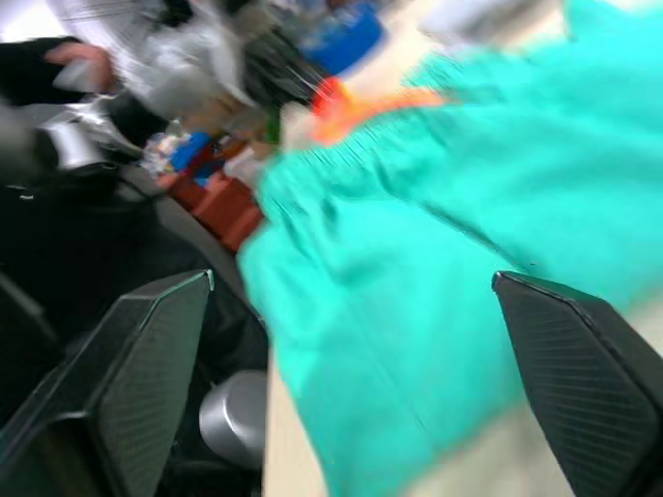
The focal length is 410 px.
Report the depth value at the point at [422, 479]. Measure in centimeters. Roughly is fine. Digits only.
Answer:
14
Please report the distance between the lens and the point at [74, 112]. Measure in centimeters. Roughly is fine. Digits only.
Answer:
38
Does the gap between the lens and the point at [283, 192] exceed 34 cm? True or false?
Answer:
false
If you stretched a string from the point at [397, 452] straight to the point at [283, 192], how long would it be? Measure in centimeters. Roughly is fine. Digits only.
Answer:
15
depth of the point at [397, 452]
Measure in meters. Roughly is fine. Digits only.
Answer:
0.14
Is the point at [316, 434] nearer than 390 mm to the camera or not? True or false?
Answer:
true
